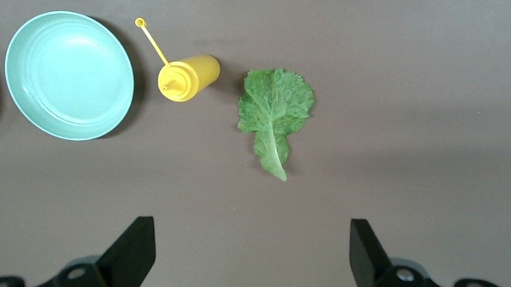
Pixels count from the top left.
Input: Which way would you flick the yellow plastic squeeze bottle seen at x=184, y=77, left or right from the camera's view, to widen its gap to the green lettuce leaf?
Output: left
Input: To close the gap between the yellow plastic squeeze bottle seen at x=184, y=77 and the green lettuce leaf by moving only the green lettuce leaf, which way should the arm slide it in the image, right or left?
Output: left
